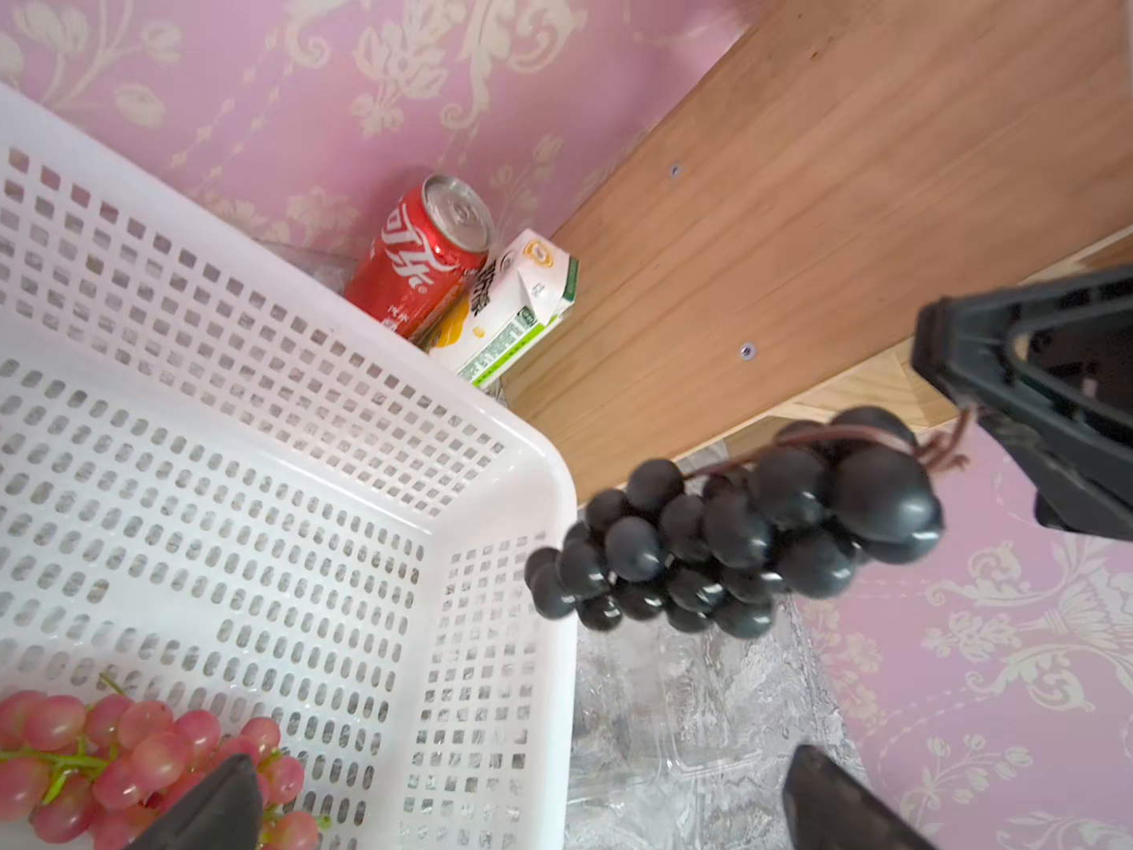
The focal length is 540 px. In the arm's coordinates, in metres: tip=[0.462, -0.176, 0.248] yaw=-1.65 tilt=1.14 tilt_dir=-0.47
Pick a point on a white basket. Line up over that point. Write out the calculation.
White basket: at (262, 513)
Going straight down, the gripper lands at: (211, 793)
Gap right in the image ≈ -0.008 m (measured parallel to the ground, though from here the point appears right of the landing spot)
Gap up in the image ≈ 0.131 m
Image right, in the arm's axes = (cos(yaw), sin(yaw)) = (cos(-1.65), sin(-1.65)) = (-0.079, -0.997)
Image up, in the arm's axes = (-sin(yaw), cos(yaw)) = (0.997, -0.079)
Move = gap right × image right + gap up × image up = -0.008 × (-0.079, -0.997) + 0.131 × (0.997, -0.079) = (0.131, -0.002) m
Target = tip + move = (0.462, -0.176) + (0.131, -0.002) = (0.593, -0.178) m
Length of the move = √(0.131² + (-0.002)²) = 0.131 m
Lined up before the move (within 0.02 m)? 0.131 ≥ 0.02, so no
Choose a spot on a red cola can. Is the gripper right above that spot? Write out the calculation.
Red cola can: at (427, 253)
Going straight down, the gripper lands at: (211, 793)
Gap right in the image ≈ 0.030 m
Gap up in the image ≈ 0.274 m
Image right, in the arm's axes = (cos(yaw), sin(yaw)) = (cos(-1.65), sin(-1.65)) = (-0.079, -0.997)
Image up, in the arm's axes = (-sin(yaw), cos(yaw)) = (0.997, -0.079)
Move = gap right × image right + gap up × image up = 0.030 × (-0.079, -0.997) + 0.274 × (0.997, -0.079) = (0.271, -0.052) m
Target = tip + move = (0.462, -0.176) + (0.271, -0.052) = (0.733, -0.228) m
Length of the move = √(0.271² + (-0.052)²) = 0.276 m
Lined up (within 0.02 m)? 0.276 ≥ 0.02, so no
